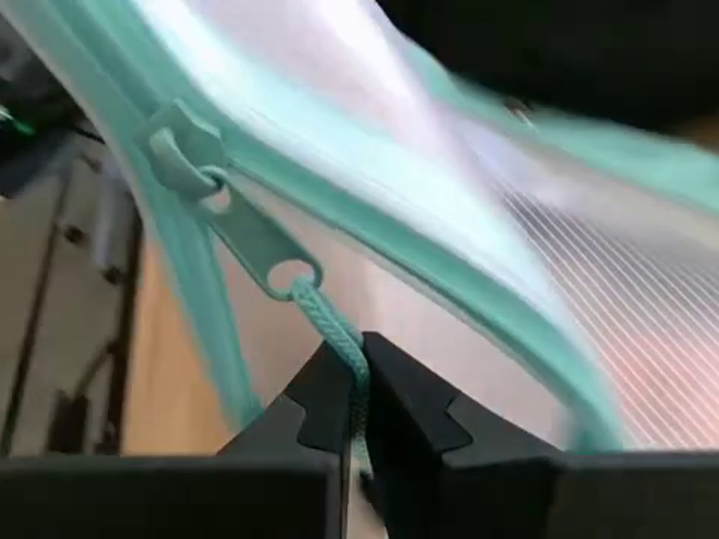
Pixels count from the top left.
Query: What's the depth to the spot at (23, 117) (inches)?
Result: About 21.3in
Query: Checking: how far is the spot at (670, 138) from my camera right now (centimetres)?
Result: About 24.3cm
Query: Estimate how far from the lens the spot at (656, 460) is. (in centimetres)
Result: About 3.7cm
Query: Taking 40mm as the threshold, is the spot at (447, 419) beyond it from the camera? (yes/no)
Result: Yes
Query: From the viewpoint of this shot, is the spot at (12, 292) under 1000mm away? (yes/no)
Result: No
